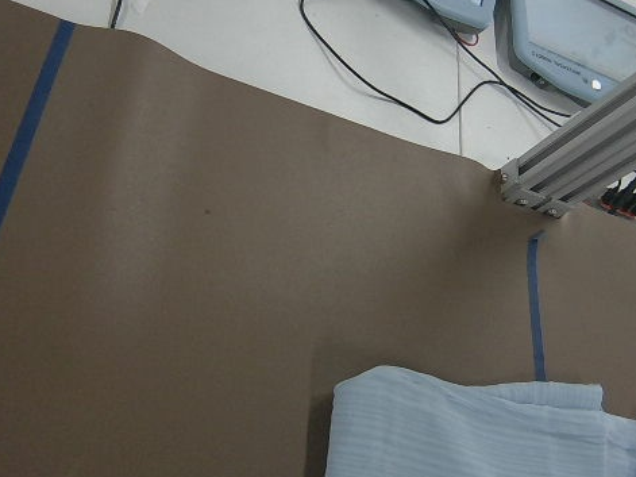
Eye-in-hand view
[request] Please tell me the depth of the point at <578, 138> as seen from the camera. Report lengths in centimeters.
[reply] 47.0
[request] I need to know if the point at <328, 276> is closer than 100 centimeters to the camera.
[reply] yes
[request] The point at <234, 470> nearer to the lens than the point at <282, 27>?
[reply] yes
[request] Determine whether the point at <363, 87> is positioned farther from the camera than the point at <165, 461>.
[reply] yes
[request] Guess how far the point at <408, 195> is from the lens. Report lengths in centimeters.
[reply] 50.3
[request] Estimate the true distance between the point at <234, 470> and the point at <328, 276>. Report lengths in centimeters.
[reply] 14.3
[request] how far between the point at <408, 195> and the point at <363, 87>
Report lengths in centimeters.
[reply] 22.1
